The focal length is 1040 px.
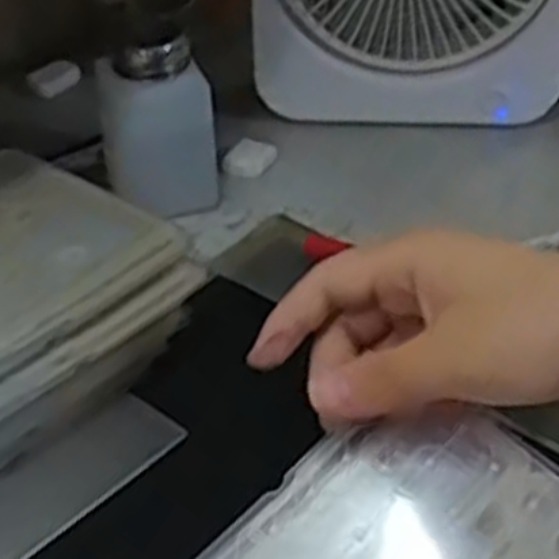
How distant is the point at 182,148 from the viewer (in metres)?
0.57

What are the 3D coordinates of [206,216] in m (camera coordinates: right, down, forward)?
(-0.041, -0.036, 0.593)

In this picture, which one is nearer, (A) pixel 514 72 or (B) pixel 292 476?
(B) pixel 292 476

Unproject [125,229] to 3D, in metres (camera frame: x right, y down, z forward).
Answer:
(-0.067, -0.022, 0.461)

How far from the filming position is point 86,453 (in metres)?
0.45

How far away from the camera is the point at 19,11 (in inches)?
29.18

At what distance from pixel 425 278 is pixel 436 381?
0.04 meters

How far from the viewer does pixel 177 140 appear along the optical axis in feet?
1.87

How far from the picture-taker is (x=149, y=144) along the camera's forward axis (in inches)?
22.35

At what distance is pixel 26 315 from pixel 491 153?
33.4 centimetres

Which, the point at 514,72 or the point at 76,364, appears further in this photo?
the point at 514,72

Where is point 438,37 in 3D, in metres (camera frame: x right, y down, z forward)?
(0.097, -0.147, 0.631)

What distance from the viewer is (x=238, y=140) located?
2.129 feet

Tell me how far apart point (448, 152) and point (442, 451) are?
28.5 cm

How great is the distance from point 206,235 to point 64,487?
18.7 centimetres

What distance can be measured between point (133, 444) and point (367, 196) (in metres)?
0.22

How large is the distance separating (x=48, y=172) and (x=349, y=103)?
224 mm

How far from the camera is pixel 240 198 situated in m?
0.61

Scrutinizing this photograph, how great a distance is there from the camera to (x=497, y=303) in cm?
37.2

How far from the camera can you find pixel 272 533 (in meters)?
0.37
